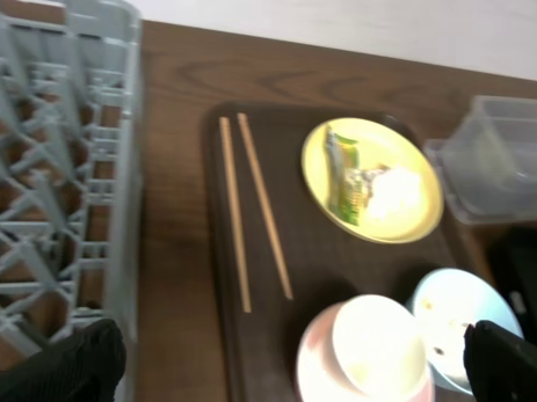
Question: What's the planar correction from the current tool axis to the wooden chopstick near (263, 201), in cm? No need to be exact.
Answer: left 3 and down 10

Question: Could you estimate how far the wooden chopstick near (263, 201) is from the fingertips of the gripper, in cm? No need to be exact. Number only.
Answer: 33

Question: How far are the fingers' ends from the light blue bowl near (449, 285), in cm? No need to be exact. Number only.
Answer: 36

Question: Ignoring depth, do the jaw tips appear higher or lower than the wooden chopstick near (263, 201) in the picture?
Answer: lower

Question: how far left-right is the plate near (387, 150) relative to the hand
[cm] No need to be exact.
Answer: right 13

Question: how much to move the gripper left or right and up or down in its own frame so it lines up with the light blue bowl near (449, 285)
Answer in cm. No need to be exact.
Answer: right 17 and down 18

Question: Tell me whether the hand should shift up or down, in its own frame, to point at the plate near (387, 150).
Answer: down

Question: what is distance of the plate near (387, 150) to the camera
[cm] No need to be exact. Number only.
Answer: 51

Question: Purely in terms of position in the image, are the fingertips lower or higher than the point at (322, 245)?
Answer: lower

